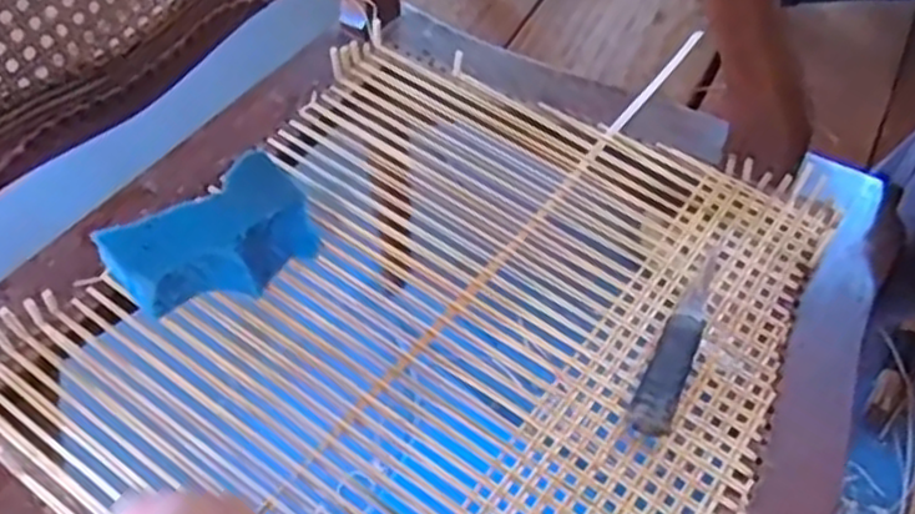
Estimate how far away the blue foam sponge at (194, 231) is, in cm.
57.5
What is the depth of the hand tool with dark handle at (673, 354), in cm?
56.7
